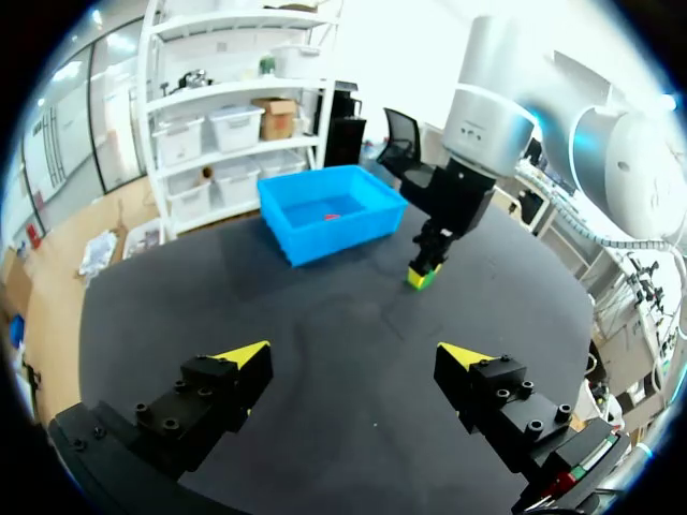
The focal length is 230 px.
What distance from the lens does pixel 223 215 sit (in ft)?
4.278

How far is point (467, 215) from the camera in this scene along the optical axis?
0.721 feet

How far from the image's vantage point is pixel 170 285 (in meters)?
0.258

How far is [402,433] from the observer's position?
7.55 inches

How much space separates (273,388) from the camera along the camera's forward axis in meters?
0.207

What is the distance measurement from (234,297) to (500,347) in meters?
0.406

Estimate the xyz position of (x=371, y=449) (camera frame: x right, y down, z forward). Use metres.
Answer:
(0.019, 0.194, 0.176)

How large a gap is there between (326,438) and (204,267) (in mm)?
291

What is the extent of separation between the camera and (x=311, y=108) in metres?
1.497

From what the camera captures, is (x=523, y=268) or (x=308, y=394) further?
(x=523, y=268)

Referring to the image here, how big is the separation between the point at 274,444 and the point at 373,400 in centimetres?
11.9

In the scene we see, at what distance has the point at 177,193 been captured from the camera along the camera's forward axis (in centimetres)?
103.9

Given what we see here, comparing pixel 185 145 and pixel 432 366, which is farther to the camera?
pixel 185 145

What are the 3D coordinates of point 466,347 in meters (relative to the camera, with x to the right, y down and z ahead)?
(0.163, 0.122, 0.282)

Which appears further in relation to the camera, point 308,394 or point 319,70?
point 319,70

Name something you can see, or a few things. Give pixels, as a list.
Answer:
- red cube (330,217)

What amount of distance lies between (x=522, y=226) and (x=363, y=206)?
0.594m

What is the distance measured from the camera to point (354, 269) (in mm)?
352
